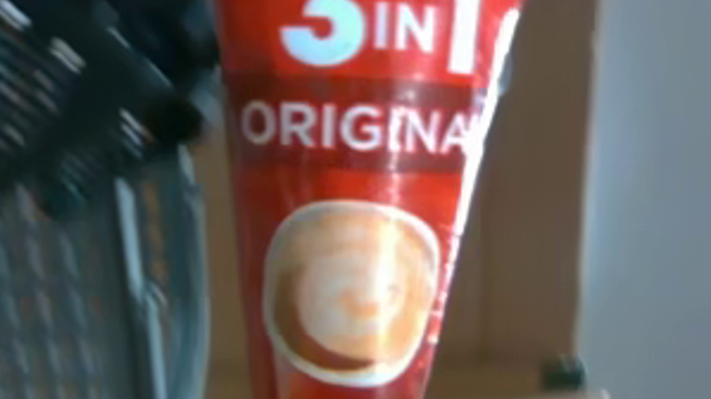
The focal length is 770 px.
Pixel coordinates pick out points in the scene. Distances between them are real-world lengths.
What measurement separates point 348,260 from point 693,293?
2457mm

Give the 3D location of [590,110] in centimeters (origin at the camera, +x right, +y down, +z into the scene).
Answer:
(27.9, -10.4, 94.4)

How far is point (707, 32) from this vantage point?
6.929ft

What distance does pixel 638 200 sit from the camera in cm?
223.2

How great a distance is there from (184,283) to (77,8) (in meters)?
0.541

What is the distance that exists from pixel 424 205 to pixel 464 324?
0.995 m

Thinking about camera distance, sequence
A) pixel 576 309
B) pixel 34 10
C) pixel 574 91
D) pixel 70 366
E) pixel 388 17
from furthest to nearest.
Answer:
pixel 576 309 > pixel 574 91 > pixel 70 366 > pixel 34 10 > pixel 388 17

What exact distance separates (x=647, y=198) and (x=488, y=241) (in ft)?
4.582

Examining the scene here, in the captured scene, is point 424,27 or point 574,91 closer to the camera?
point 424,27

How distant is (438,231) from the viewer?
71mm

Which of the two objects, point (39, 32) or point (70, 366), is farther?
point (70, 366)

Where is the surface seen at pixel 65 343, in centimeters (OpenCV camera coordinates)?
(-19.4, 9.6, 50.1)

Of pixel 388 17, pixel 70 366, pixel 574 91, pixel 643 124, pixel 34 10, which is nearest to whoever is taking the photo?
pixel 388 17

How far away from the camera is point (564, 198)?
0.980 m

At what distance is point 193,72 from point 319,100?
209 mm

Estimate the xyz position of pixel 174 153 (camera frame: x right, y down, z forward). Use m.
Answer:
(-0.076, -0.019, 0.326)

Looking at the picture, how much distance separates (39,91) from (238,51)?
0.188 m

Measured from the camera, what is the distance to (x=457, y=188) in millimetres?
71

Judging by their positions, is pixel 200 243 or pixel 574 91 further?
pixel 574 91

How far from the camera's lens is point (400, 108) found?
6.8cm

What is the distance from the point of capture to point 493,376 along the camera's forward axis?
106.9cm

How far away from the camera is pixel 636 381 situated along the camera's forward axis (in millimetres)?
2370

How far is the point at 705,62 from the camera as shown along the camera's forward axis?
6.995 ft
